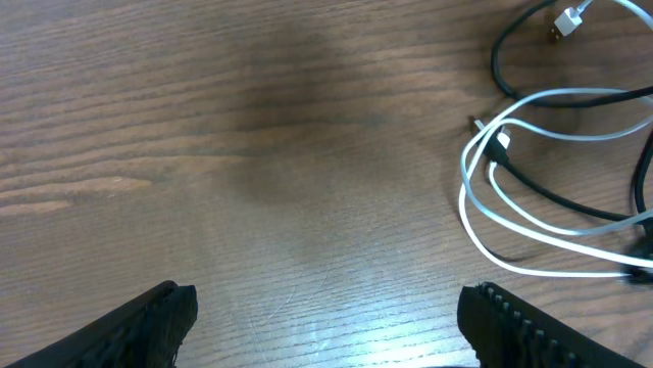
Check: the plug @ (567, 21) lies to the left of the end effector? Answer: no
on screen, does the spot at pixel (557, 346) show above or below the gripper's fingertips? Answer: below
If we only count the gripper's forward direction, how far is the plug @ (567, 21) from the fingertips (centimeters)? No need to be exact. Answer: 20
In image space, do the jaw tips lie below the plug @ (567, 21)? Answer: yes
